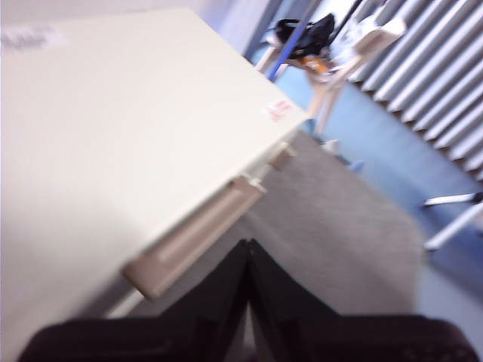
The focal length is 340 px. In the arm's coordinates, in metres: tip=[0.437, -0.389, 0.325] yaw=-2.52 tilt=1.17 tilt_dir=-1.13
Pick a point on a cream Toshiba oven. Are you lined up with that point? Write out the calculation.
Cream Toshiba oven: at (143, 130)
Spot straight below the gripper: (177, 353)
Error right in the picture ≈ -0.054 m
Error up in the picture ≈ 0.159 m
Picture right, in the arm's axes = (cos(yaw), sin(yaw)) = (cos(-2.52), sin(-2.52)) = (-0.813, -0.582)
Picture up, in the arm's axes = (-sin(yaw), cos(yaw)) = (0.582, -0.813)
Move = error right × picture right + error up × picture up = -0.054 × (-0.813, -0.582) + 0.159 × (0.582, -0.813) = (0.136, -0.098) m
Goal = tip + move = (0.437, -0.389) + (0.136, -0.098) = (0.573, -0.487) m
Distance to move = √(0.136² + (-0.098)²) = 0.168 m
Lined up (within 0.02 m)? 0.168 ≥ 0.02, so no
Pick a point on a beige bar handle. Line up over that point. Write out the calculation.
Beige bar handle: at (158, 267)
Spot straight below the gripper: (177, 353)
Error right in the picture ≈ -0.019 m
Error up in the picture ≈ 0.054 m
Picture right, in the arm's axes = (cos(yaw), sin(yaw)) = (cos(-2.52), sin(-2.52)) = (-0.813, -0.582)
Picture up, in the arm's axes = (-sin(yaw), cos(yaw)) = (0.582, -0.813)
Move = error right × picture right + error up × picture up = -0.019 × (-0.813, -0.582) + 0.054 × (0.582, -0.813) = (0.047, -0.033) m
Goal = tip + move = (0.437, -0.389) + (0.047, -0.033) = (0.484, -0.422) m
Distance to move = √(0.047² + (-0.033)²) = 0.057 m
Already lined up (within 0.02 m)? 0.057 ≥ 0.02, so no
